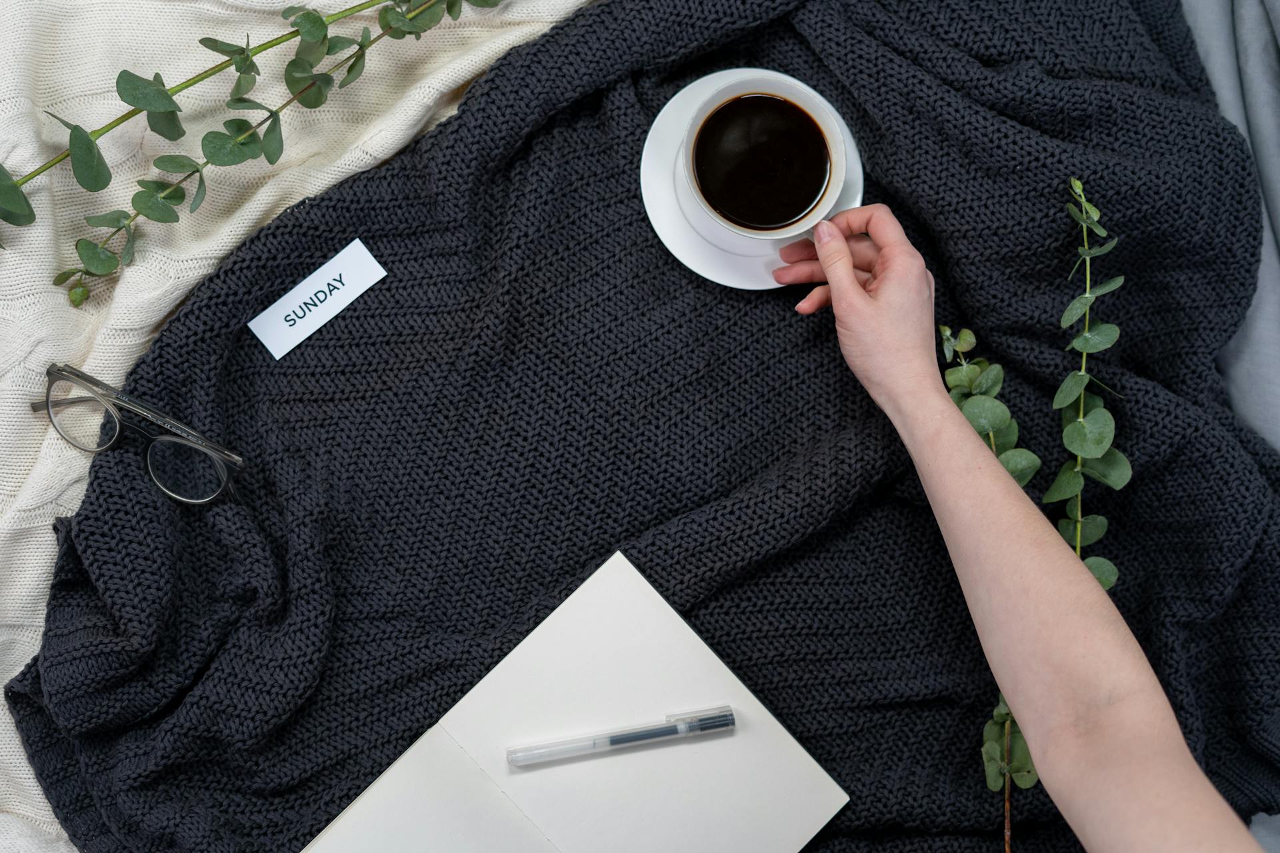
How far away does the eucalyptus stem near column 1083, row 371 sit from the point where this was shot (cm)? 76.1 cm
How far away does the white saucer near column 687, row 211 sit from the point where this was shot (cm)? 77.6 cm
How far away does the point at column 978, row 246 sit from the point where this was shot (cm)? 78.9 cm
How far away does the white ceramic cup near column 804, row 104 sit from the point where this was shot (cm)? 75.5 cm
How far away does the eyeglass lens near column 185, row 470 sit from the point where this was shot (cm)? 77.1 cm
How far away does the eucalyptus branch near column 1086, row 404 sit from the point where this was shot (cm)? 78.7 cm
